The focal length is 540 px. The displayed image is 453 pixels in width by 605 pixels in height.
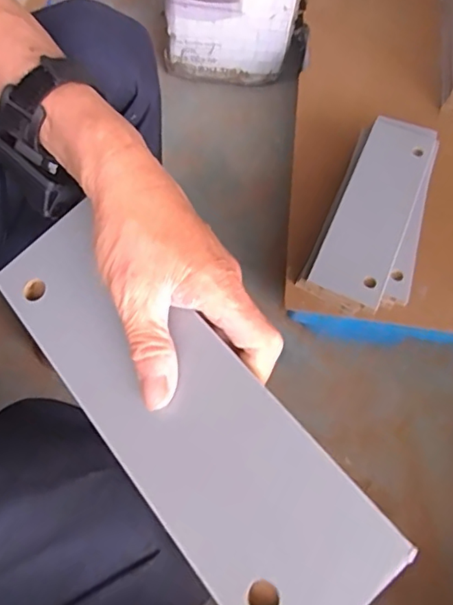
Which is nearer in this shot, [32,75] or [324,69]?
[32,75]

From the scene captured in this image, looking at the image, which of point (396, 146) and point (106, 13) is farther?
point (396, 146)

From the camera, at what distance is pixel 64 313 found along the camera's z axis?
0.33 metres

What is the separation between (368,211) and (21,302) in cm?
46.2

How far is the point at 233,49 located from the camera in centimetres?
94.1

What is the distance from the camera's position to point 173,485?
0.928 feet

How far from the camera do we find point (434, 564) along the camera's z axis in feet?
2.32

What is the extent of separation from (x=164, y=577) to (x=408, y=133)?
61.1 cm

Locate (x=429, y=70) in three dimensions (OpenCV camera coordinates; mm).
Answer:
(335, -385, 889)

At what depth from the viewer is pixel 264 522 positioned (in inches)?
10.58

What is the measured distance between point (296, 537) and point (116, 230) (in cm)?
17.3

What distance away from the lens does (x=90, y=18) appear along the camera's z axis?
0.38 meters

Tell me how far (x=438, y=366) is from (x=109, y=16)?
66.0 centimetres

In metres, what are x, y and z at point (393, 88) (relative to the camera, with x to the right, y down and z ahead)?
(0.278, -0.359, 0.896)

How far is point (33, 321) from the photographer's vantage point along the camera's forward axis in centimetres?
32.9

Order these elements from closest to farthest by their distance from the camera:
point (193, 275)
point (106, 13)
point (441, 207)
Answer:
point (193, 275)
point (106, 13)
point (441, 207)

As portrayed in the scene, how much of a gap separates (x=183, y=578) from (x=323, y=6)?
1016mm

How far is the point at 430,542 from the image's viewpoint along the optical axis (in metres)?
0.72

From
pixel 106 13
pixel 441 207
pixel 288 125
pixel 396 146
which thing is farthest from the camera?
pixel 288 125

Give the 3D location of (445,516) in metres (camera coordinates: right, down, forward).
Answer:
(0.276, 0.268, 0.729)

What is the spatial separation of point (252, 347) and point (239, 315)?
1.9 centimetres

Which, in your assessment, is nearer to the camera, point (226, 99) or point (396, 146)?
point (396, 146)

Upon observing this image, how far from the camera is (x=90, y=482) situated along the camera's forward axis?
0.954 feet
